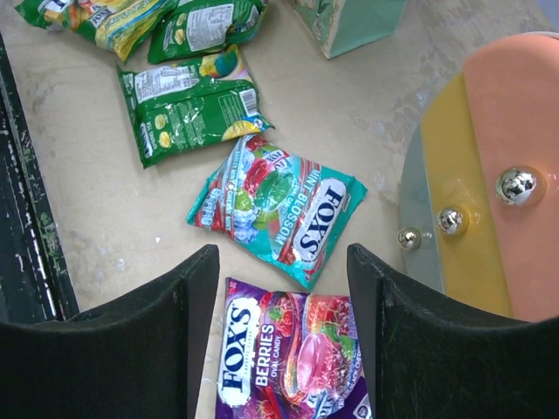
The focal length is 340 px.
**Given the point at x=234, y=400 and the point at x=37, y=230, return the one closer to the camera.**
the point at x=234, y=400

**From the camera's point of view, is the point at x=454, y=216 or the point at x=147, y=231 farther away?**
the point at x=147, y=231

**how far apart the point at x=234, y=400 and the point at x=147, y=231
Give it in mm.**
around 194 millimeters

